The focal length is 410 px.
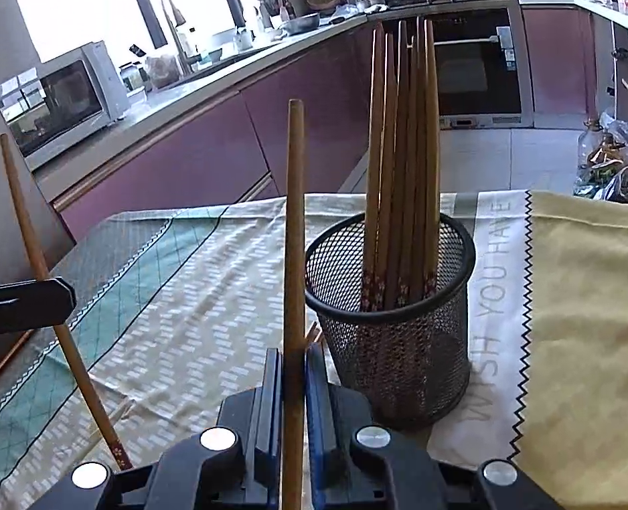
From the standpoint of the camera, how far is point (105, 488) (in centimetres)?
5.9

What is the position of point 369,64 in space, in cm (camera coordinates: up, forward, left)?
(115.6, 230.2, -34.7)

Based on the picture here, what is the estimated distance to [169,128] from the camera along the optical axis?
982 mm

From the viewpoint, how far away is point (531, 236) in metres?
0.311

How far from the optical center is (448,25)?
1.971m

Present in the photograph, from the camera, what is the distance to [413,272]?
0.697 feet

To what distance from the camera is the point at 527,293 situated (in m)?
0.271

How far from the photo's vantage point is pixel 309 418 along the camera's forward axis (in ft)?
0.293

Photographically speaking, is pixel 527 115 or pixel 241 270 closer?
pixel 241 270

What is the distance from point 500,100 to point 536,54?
1.228ft

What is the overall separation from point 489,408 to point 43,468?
32.6cm

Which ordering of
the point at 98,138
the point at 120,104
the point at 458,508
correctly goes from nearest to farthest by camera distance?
the point at 458,508
the point at 98,138
the point at 120,104

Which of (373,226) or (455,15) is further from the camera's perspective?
(455,15)

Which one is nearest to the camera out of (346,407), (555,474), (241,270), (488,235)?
(346,407)

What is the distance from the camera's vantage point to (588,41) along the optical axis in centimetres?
155.9

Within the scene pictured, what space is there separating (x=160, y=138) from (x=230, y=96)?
334mm

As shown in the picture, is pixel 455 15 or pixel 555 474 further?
pixel 455 15

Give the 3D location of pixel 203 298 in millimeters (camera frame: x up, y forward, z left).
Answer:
(-40, 372, 103)

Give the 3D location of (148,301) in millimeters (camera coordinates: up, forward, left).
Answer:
(-47, 393, 168)

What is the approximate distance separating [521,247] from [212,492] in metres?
0.310

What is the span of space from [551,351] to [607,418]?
0.200 ft

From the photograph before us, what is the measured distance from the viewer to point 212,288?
1.241 feet

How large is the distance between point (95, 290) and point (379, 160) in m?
0.385
